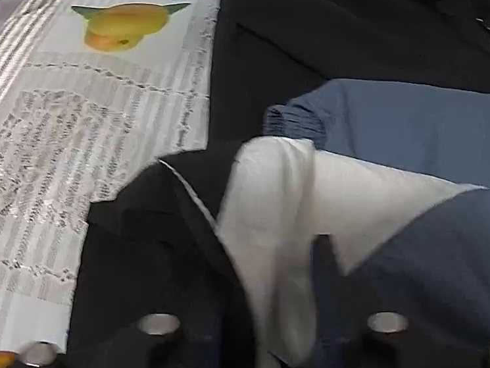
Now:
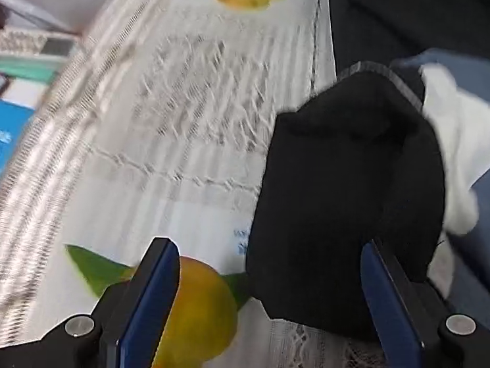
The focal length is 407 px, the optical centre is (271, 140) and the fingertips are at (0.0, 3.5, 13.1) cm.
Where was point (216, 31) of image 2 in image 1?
[79, 83]
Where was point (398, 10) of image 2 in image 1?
[302, 28]
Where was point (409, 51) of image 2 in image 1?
[310, 83]
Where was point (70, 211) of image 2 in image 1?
out of view
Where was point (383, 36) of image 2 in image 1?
[280, 66]
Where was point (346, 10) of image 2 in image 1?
[232, 39]
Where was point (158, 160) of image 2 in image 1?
[0, 246]
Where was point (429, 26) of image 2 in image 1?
[348, 44]
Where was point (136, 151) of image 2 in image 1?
out of view
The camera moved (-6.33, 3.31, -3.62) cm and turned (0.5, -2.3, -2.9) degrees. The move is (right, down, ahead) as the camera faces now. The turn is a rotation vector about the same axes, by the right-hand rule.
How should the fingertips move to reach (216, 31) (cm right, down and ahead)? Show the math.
Match in image 1: (79, 83)
Lens distortion: too large to triangulate
Depth ≈ 25.1 cm
Right of the camera ≈ -3.5 cm
Down from the camera ≈ -6.9 cm
Offset = (right, down, depth) − fingertips = (-3.5, -6.9, 25.1) − (0.0, 3.5, 13.1) = (-3.5, -10.4, 12.0) cm
Between the fingers? no
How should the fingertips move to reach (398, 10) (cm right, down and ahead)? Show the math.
Match in image 1: (302, 28)
Lens distortion: too large to triangulate
Depth ≈ 29.5 cm
Right of the camera ≈ 10.0 cm
Down from the camera ≈ -10.1 cm
Offset = (right, down, depth) − fingertips = (10.0, -10.1, 29.5) − (0.0, 3.5, 13.1) = (10.0, -13.6, 16.4) cm
Between the fingers? no
